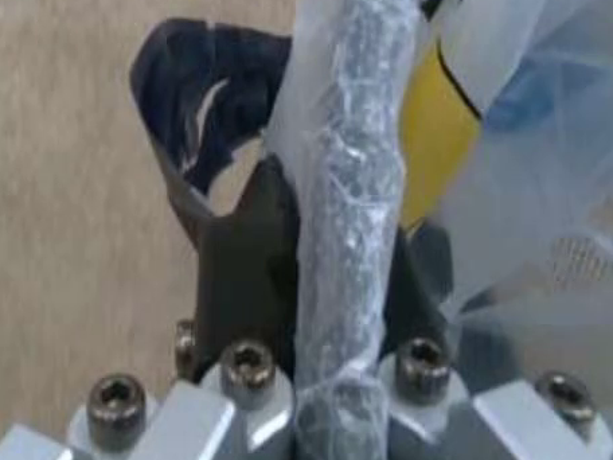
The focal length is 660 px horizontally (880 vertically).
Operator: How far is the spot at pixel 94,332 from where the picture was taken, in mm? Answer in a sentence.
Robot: In camera coordinates, the spot at pixel 94,332 has a depth of 414 mm.
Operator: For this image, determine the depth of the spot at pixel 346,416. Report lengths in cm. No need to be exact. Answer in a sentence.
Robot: The spot at pixel 346,416 sits 10 cm from the camera.
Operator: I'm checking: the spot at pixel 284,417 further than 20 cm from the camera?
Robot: no
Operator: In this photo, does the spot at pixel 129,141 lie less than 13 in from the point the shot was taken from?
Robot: no
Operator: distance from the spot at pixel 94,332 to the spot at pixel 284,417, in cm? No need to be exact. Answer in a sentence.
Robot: The spot at pixel 94,332 and the spot at pixel 284,417 are 34 cm apart.
